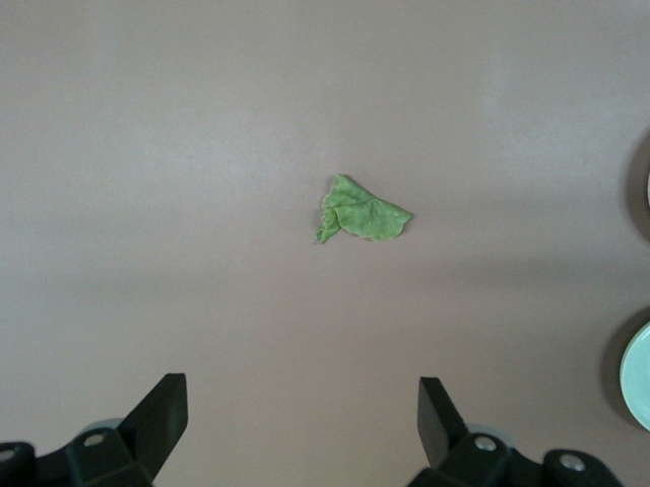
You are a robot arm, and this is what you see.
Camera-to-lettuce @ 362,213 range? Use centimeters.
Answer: 51.6 cm from the camera.
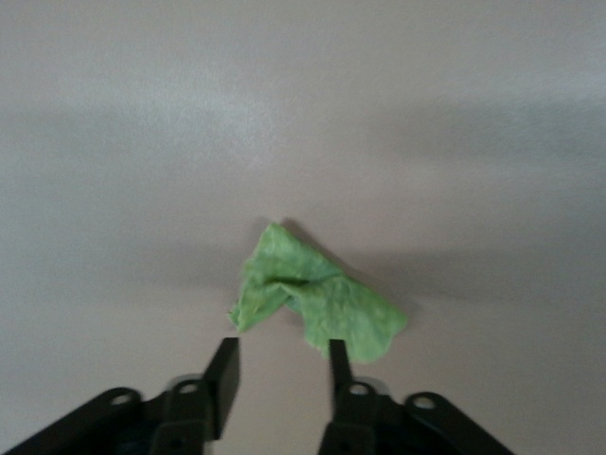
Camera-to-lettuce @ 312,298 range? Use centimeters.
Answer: 24.4 cm from the camera.
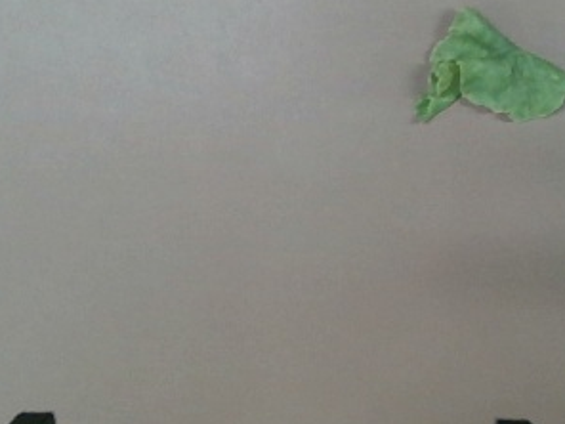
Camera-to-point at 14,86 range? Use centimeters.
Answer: 65.7 cm from the camera.
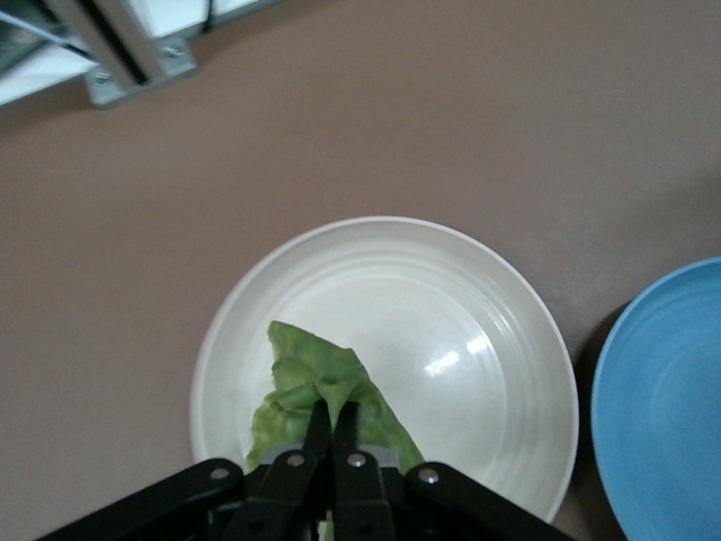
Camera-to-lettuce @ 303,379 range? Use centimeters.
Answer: 18.9 cm from the camera.
